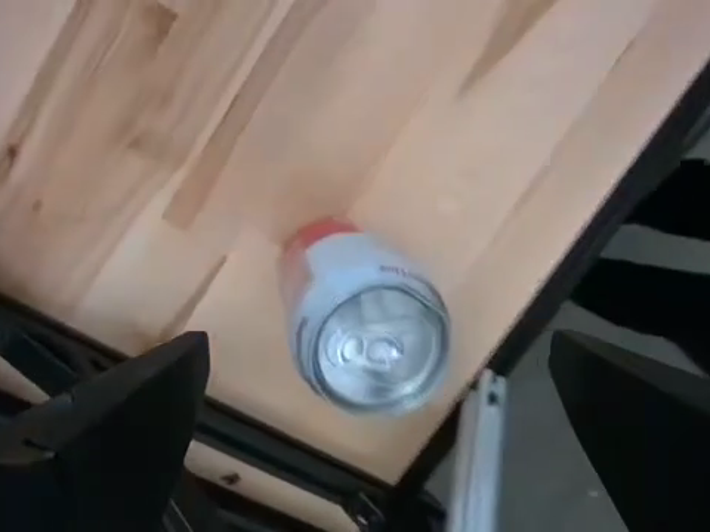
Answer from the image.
(1) What is the distance between the camera and the black frame rail at pixel (x=561, y=285)?
1. 193 mm 2. 341 mm 3. 604 mm
Solution: 2. 341 mm
(2) How far is the loose silver can at pixel (x=367, y=333) from where the picture was taken?
1. 182 mm 2. 293 mm 3. 112 mm 4. 70 mm
Solution: 1. 182 mm
(3) Determine whether the spot at (x=151, y=127) is positioned at a distance of less than 190 mm from the camera.
1. No 2. Yes
Solution: 1. No
(4) quick check: the spot at (x=283, y=355) or the spot at (x=116, y=152) closer to cam?
1. the spot at (x=116, y=152) 2. the spot at (x=283, y=355)
Solution: 1. the spot at (x=116, y=152)
(5) Next: depth of the spot at (x=327, y=371) minus depth of the spot at (x=129, y=442).
1. 52 mm 2. 111 mm
Solution: 2. 111 mm
(6) Say the depth of the spot at (x=454, y=22).
1. 281 mm 2. 454 mm
Solution: 1. 281 mm
(7) What's the 3D distance the loose silver can at pixel (x=367, y=333) to the black frame rail at pixel (x=561, y=285)?
1. 305 mm 2. 213 mm
Solution: 2. 213 mm
(8) Tell me the distance between the spot at (x=105, y=222) and the spot at (x=129, y=442).
1. 141 mm 2. 88 mm 3. 225 mm 4. 55 mm
Solution: 3. 225 mm
